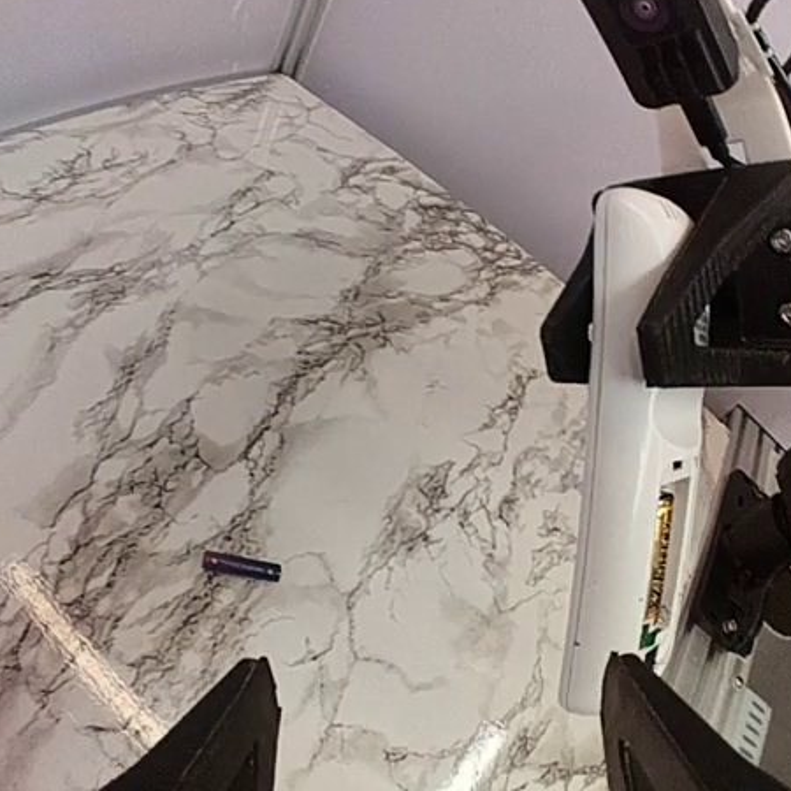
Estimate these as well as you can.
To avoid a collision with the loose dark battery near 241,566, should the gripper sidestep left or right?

Right.

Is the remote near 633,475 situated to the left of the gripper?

No.

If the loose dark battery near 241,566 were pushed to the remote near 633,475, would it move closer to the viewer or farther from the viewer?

Closer.

